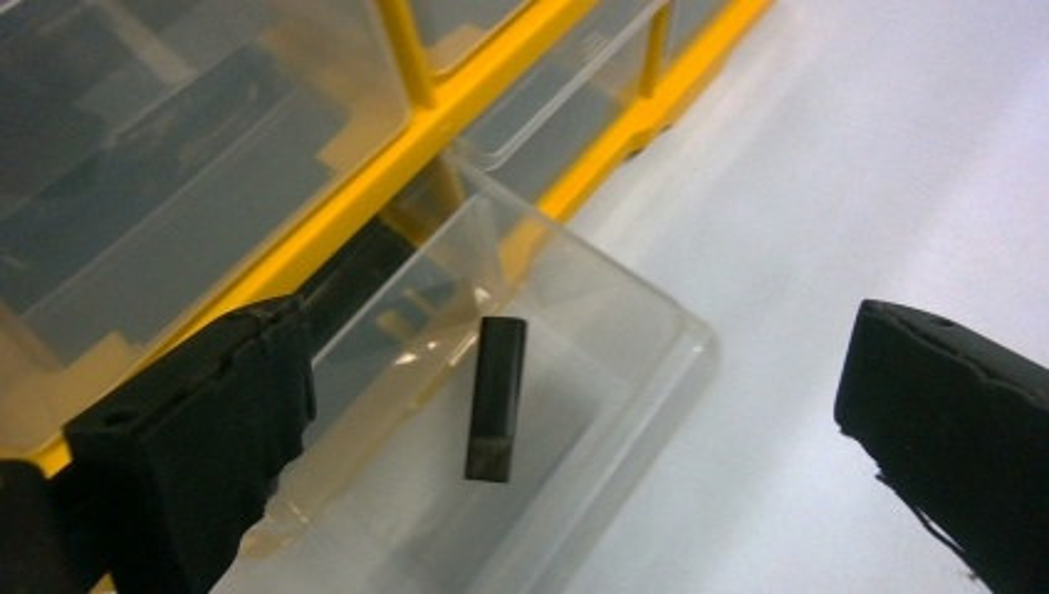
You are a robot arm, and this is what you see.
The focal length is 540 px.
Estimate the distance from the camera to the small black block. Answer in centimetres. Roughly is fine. Looking through the camera, the small black block is about 19 cm away.
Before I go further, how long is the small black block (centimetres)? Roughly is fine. A ruler laid along the small black block would read about 6 cm.
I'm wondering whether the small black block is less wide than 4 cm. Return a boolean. true
